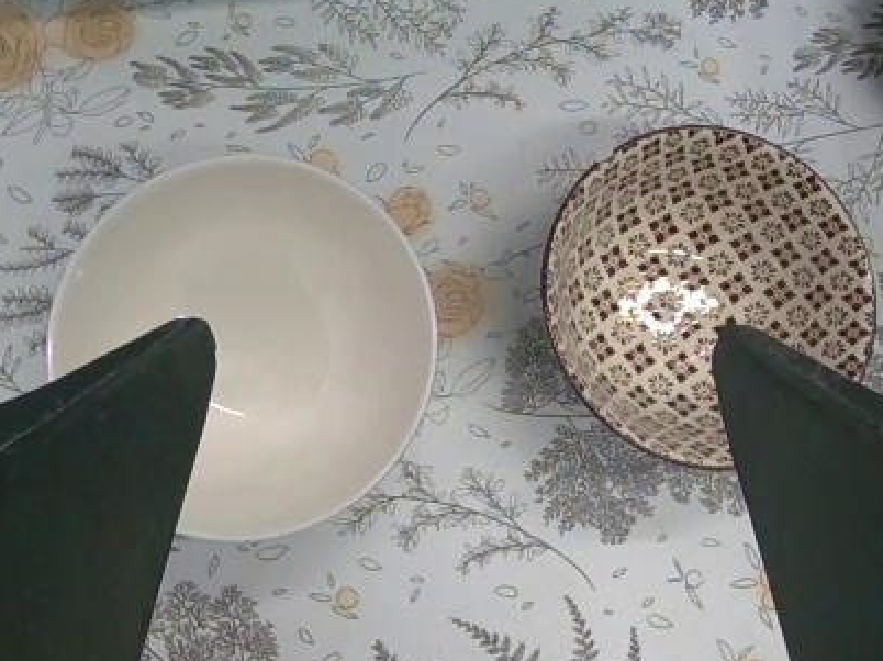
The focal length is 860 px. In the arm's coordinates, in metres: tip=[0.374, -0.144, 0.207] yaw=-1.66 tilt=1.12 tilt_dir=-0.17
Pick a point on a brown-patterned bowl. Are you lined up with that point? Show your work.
Brown-patterned bowl: at (699, 231)
Going straight down, the gripper lands at: (405, 392)
Error right in the picture ≈ 0.117 m
Error up in the picture ≈ 0.065 m
Picture right, in the arm's axes = (cos(yaw), sin(yaw)) = (cos(-1.66), sin(-1.66)) = (-0.089, -0.996)
Picture up, in the arm's axes = (-sin(yaw), cos(yaw)) = (0.996, -0.089)
Move = error right * picture right + error up * picture up = 0.117 * (-0.089, -0.996) + 0.065 * (0.996, -0.089) = (0.054, -0.122) m
Goal = tip + move = (0.374, -0.144) + (0.054, -0.122) = (0.428, -0.266) m
Distance to move = sqrt(0.054^2 + (-0.122)^2) = 0.133 m
Lined up (within 0.02 m)? 0.133 >= 0.02, so no
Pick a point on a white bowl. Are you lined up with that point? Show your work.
White bowl: at (308, 286)
Going straight down, the gripper lands at: (405, 392)
Error right in the picture ≈ -0.033 m
Error up in the picture ≈ 0.042 m
Picture right, in the arm's axes = (cos(yaw), sin(yaw)) = (cos(-1.66), sin(-1.66)) = (-0.089, -0.996)
Picture up, in the arm's axes = (-sin(yaw), cos(yaw)) = (0.996, -0.089)
Move = error right * picture right + error up * picture up = -0.033 * (-0.089, -0.996) + 0.042 * (0.996, -0.089) = (0.045, 0.029) m
Goal = tip + move = (0.374, -0.144) + (0.045, 0.029) = (0.419, -0.115) m
Distance to move = sqrt(0.045^2 + 0.029^2) = 0.054 m
Lined up (within 0.02 m)? 0.054 >= 0.02, so no
